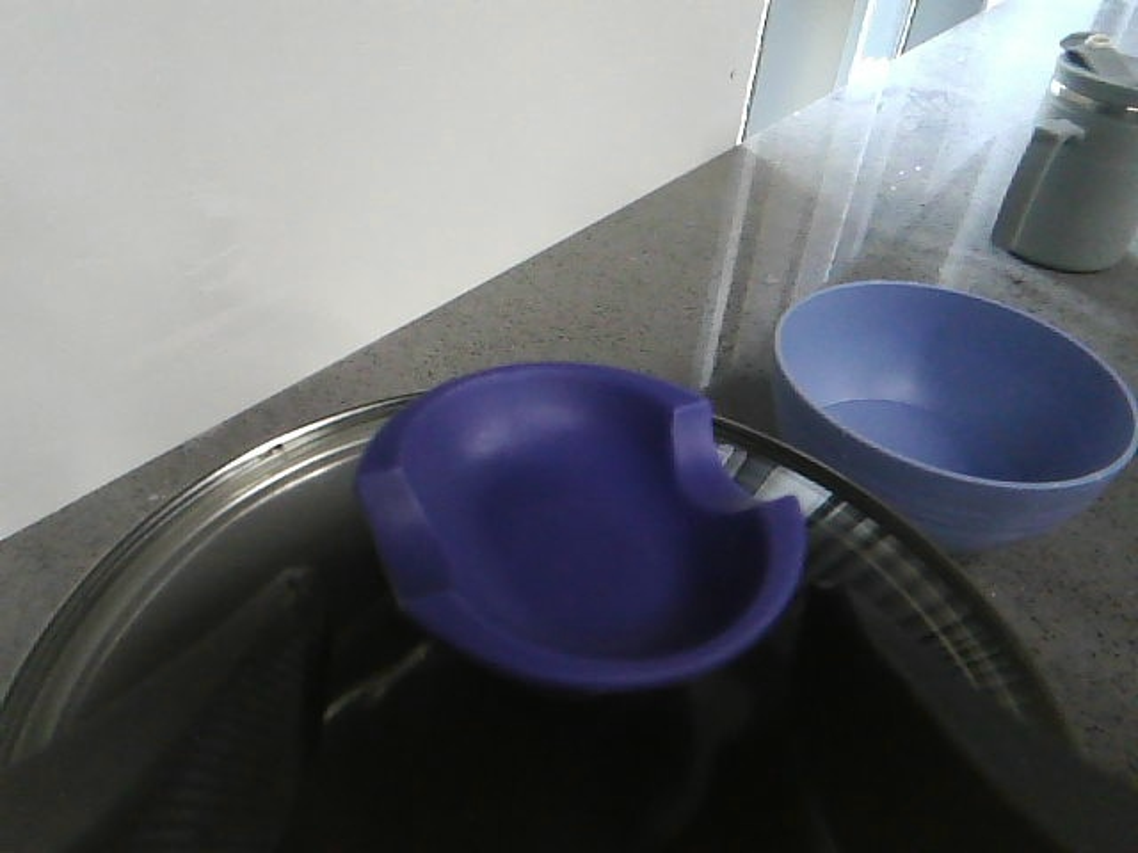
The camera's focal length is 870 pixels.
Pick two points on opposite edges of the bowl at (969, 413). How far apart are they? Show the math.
True size: about 14.9 cm
Edge pixels: (803, 302), (1092, 500)
Size in the image = sqrt((1092 - 803)^2 + (500 - 302)^2) = 350 px
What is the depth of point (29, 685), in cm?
14.7
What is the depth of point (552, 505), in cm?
12.9
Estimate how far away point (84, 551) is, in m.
0.347
